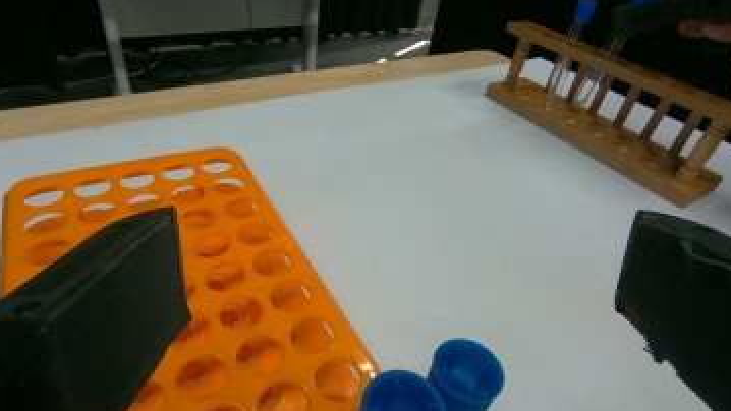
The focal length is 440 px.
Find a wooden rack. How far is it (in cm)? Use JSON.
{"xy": [677, 178], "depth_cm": 39.2}
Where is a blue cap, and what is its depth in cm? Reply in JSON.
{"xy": [467, 375], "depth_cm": 10.5}
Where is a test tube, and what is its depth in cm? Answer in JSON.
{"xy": [587, 5], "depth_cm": 41.4}
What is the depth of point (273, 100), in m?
0.45
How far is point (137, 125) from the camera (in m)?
0.38
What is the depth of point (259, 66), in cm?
207.7
